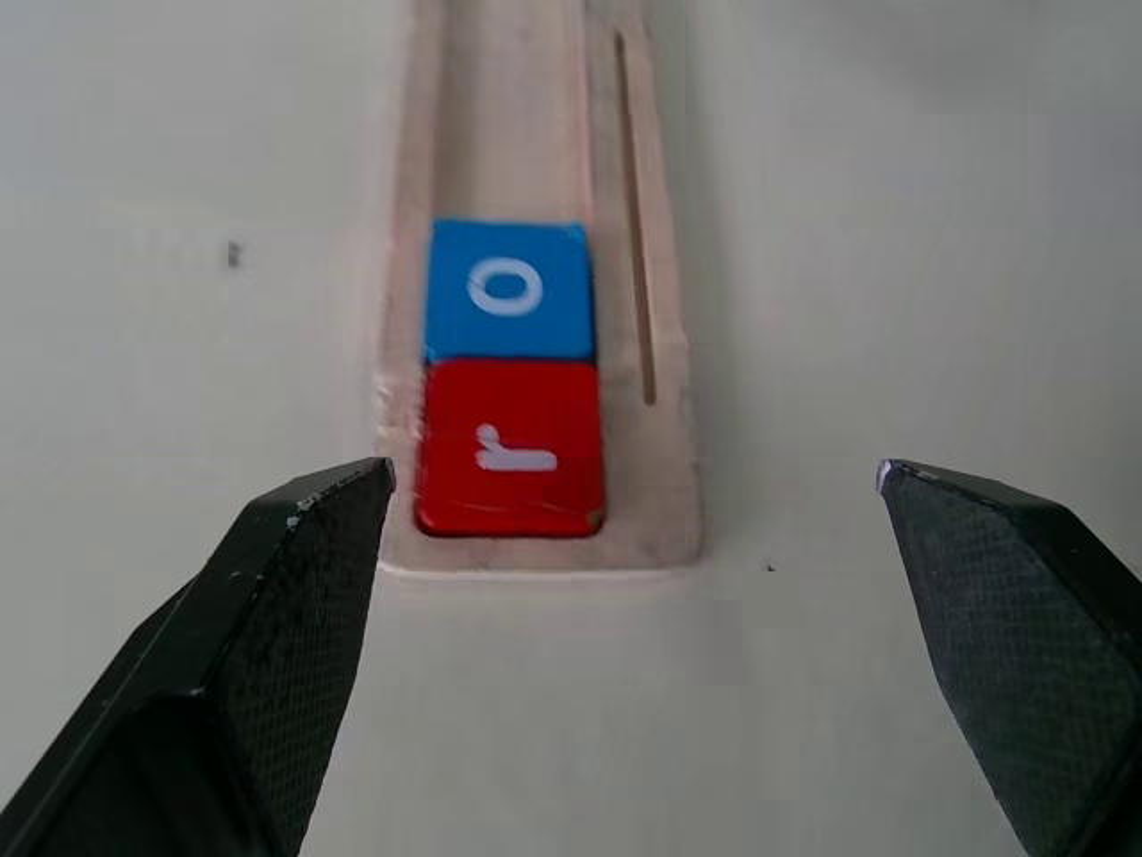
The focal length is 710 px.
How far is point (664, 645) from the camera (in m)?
0.123
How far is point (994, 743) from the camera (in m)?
0.076
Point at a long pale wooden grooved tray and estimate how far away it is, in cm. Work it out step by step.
Location: (529, 93)
Edge pixels: (387, 288), (678, 284)
Size in pixels = √((678 − 387)² + (288 − 284)²) = 291 px
Physical size ≈ 6.2 cm
Distance from the camera = focal length × physical size / size in pixels = 710 × 6.2 / 291 = 15.1 cm
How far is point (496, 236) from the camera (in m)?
0.147
